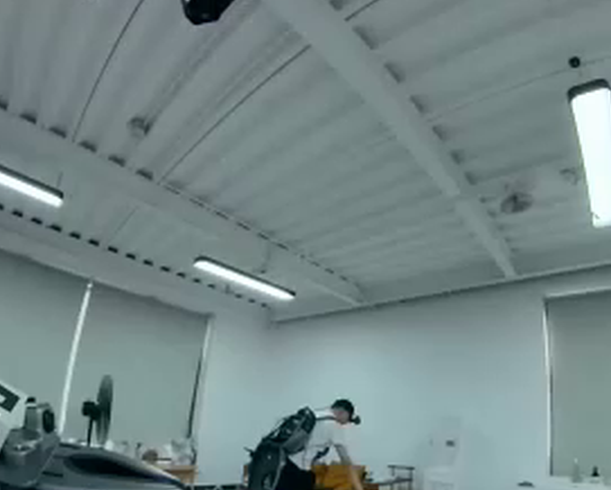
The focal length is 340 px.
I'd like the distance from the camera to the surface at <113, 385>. 3.63 metres
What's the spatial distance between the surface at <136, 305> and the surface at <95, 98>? 2.84 metres
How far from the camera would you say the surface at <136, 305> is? 4.09 metres
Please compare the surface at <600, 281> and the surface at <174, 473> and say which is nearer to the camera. the surface at <600, 281>
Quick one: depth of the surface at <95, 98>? 1.92 metres
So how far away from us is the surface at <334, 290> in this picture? 3.65 metres
